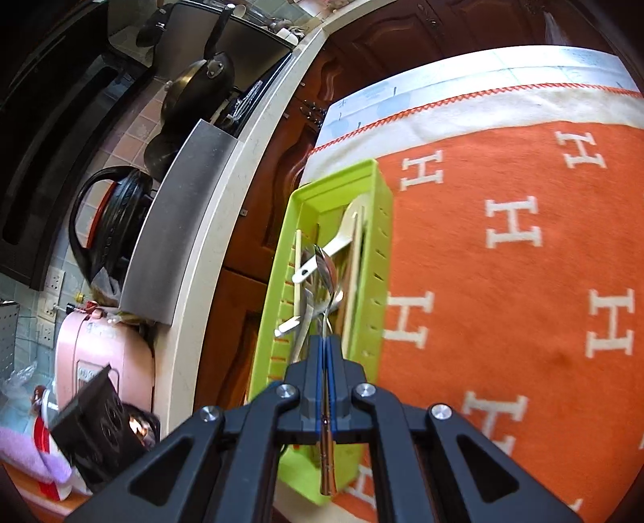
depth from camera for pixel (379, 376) It's about 18.6 cm away.
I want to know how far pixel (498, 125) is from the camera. Roughly 16.2 cm.
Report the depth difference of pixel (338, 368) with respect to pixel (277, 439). 2.7 cm more distance.
